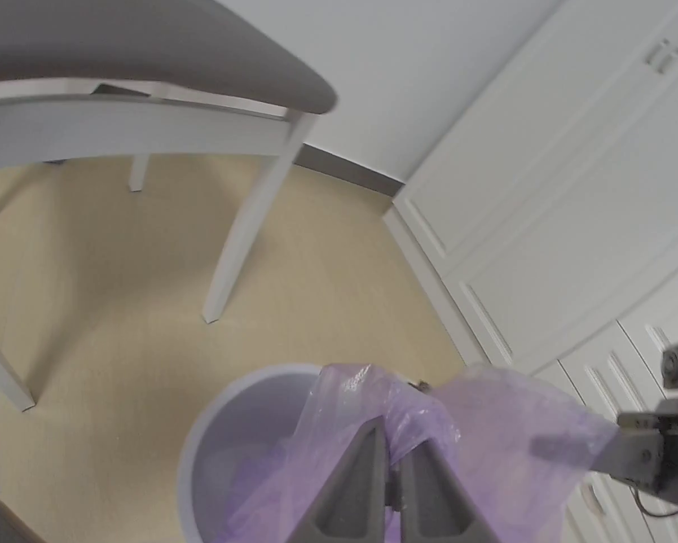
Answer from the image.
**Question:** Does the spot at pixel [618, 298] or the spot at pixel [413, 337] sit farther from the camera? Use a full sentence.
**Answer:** Of the spot at pixel [618, 298] and the spot at pixel [413, 337], the one sitting further away is the spot at pixel [413, 337].

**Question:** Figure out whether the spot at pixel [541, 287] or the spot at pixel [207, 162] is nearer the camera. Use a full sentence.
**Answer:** From the camera's viewpoint, the closer of the spot at pixel [207, 162] and the spot at pixel [541, 287] is the spot at pixel [541, 287].

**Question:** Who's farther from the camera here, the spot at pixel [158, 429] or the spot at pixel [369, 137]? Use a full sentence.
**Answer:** Comparing the spot at pixel [158, 429] with the spot at pixel [369, 137], the object at greater depth is the spot at pixel [369, 137].

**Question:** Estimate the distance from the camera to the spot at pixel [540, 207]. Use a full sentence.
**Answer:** Along the camera's viewing axis, the spot at pixel [540, 207] is 26.6 inches out.

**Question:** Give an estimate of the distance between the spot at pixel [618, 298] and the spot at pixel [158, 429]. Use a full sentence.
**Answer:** distance from the spot at pixel [618, 298] to the spot at pixel [158, 429] is roughly 37.1 inches

